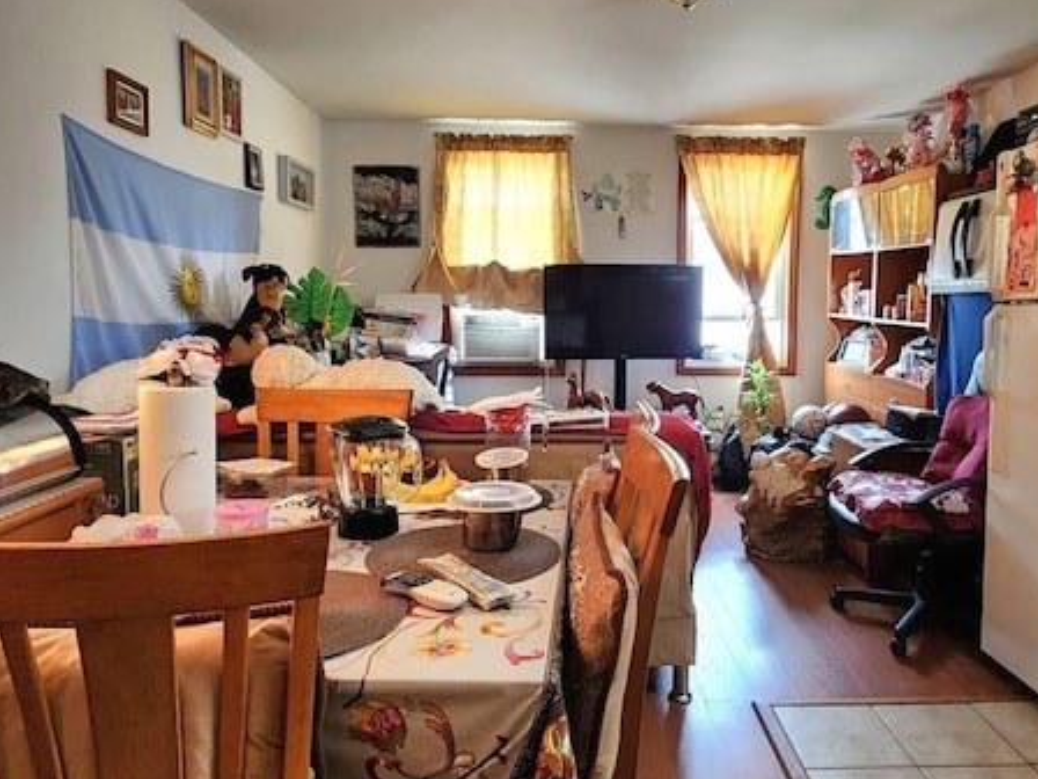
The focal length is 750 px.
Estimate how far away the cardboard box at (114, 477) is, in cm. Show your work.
Edge pixels: (114, 436), (114, 513)
True size: about 16.6 cm
Apparent size = 513 - 436 = 77 px
Distance from the camera = focal length * true size / apparent size = 750 * 16.6 / 77 = 161.7 cm
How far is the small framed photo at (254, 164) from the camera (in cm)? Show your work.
Edge pixels: (252, 144), (254, 191)
True size: about 22.9 cm
Apparent size = sqrt((254 - 252)^2 + (191 - 144)^2) = 47 px
Distance from the camera = focal length * true size / apparent size = 750 * 22.9 / 47 = 365.4 cm
